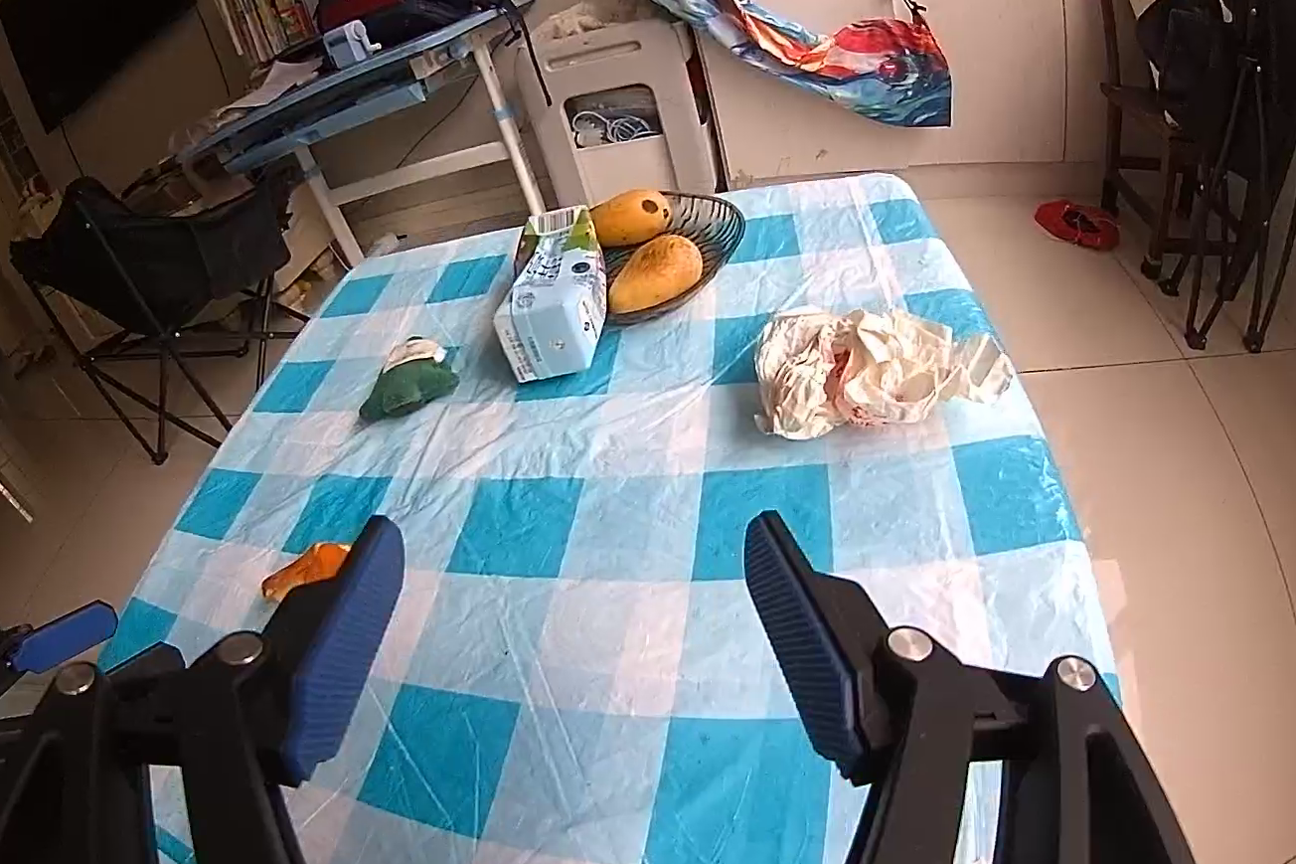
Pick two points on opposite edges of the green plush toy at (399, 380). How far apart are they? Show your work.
Physical size: about 5.3 cm
Edge pixels: (368, 397), (446, 356)
Apparent size = sqrt((446 - 368)^2 + (397 - 356)^2) = 88 px
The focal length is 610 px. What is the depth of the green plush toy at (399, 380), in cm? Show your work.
Distance = focal length * physical size / apparent size = 610 * 5.3 / 88 = 36.7 cm
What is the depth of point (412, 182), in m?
1.434
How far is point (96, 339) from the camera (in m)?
2.032
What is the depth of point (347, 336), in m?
0.454
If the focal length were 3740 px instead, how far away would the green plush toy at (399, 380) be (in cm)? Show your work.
Distance = focal length * physical size / apparent size = 3740 * 5.3 / 88 = 225.2 cm
